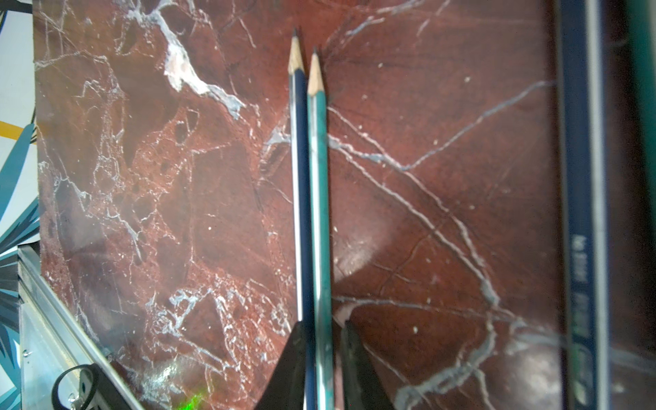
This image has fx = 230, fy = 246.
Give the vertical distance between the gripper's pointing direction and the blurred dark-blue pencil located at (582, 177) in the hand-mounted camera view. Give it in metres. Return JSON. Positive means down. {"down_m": -0.067}
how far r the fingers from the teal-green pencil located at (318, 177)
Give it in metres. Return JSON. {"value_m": 0.060}
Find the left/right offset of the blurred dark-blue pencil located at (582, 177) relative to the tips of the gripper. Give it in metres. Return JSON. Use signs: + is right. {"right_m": 0.065}
